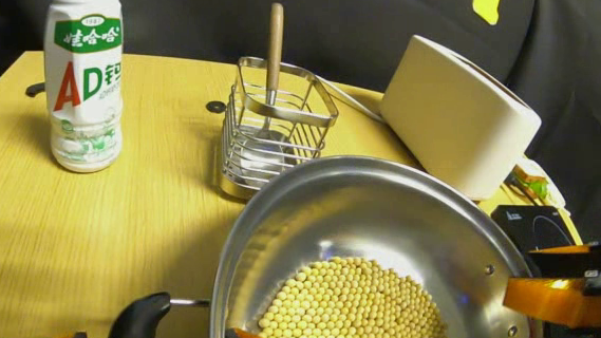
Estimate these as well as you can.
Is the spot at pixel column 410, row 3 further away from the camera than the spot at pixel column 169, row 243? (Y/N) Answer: Y
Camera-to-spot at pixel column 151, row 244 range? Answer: Looking through the camera, the spot at pixel column 151, row 244 is about 21.2 centimetres away.
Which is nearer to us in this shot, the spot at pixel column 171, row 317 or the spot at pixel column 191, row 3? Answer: In the depth comparison of the spot at pixel column 171, row 317 and the spot at pixel column 191, row 3, the closer one is the spot at pixel column 171, row 317.
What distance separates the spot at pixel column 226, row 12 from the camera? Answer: Looking through the camera, the spot at pixel column 226, row 12 is about 55.3 centimetres away.
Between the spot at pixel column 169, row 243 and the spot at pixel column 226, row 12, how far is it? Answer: The 3D distance between the spot at pixel column 226, row 12 and the spot at pixel column 169, row 243 comes to 50.6 centimetres.
